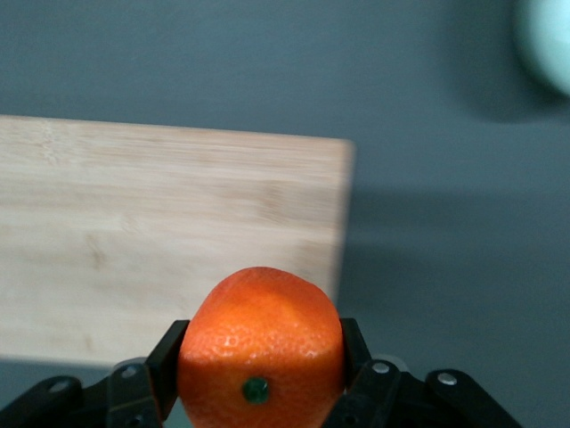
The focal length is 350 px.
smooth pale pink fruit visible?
No
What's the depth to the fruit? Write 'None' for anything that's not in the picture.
11.9 cm
